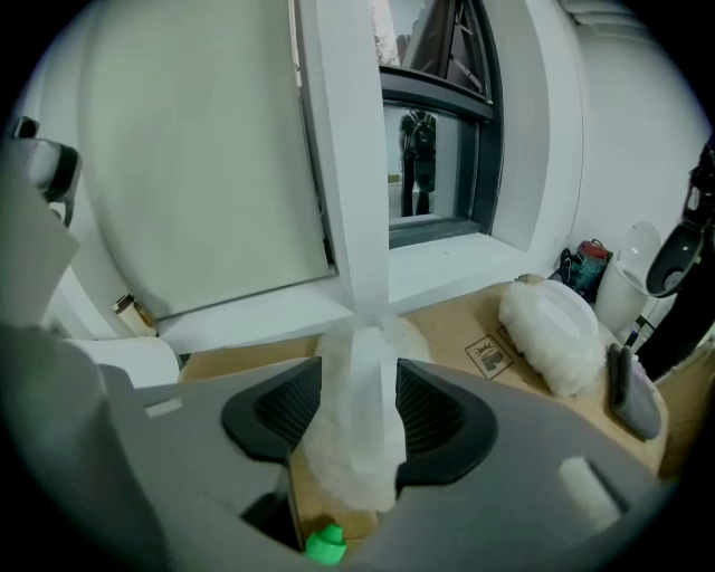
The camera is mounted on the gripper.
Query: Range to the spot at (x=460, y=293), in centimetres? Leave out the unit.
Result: 55.2
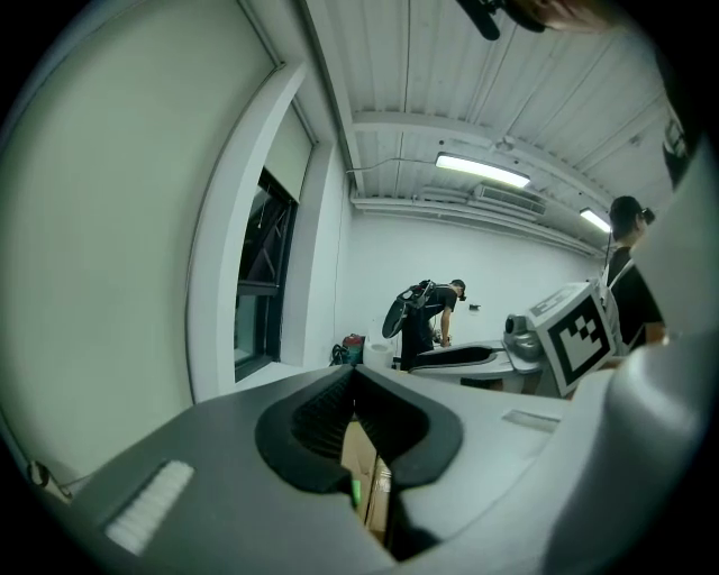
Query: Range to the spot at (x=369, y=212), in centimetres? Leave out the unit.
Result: 284.1
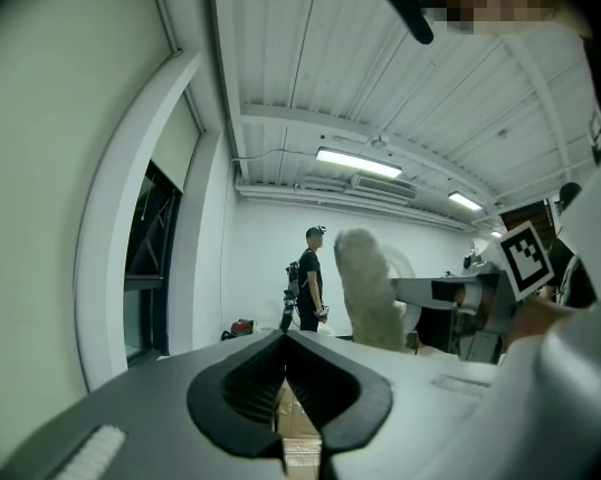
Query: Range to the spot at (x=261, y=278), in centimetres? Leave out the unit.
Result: 274.3
